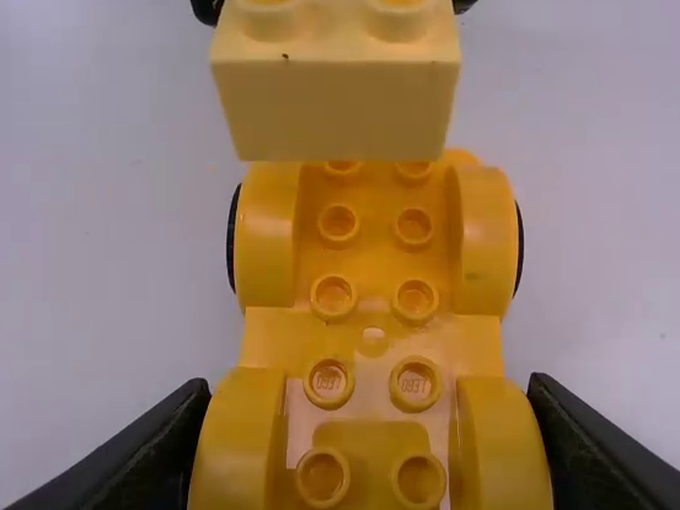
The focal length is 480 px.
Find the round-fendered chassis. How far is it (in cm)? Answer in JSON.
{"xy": [264, 343], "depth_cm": 9.2}
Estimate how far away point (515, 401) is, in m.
0.08
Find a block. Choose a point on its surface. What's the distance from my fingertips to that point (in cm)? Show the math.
Where the fingertips would meet: pixel (370, 404), depth ~ 9.5 cm
Block: pixel (333, 106), depth ~ 6.8 cm
Forward = object depth - fingertip depth = 6.8 - 9.5 = -2.7 cm
Right of the fingertips ~ -0.5 cm
Down from the fingertips ~ -5.2 cm
Straight-line distance = sqrt(forward**2 + right**2 + down**2) = sqrt((-2.7)**2 + (-0.5)**2 + (-5.2)**2) = 5.9 cm
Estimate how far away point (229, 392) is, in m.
0.08
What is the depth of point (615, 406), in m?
0.11
